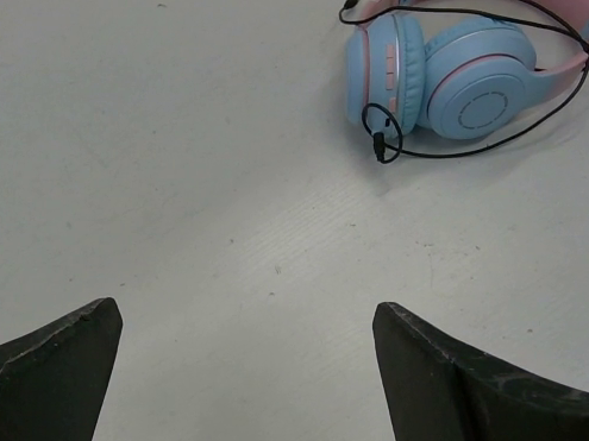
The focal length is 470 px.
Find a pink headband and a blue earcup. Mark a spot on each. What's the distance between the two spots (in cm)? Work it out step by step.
Pink headband: at (588, 10), depth ≈ 36.0 cm
Blue earcup: at (480, 61), depth ≈ 30.0 cm
Gap in the image plane ≈ 13.1 cm
Depth gap = 36.0 − 30.0 = 6.0 cm
Straight-line distance = √(gap in the image plane² + depth gap²) = √(13.1² + 6.0²) = 14.4 cm
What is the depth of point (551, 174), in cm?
33.9
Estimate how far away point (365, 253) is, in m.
0.344
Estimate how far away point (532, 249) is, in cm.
32.2
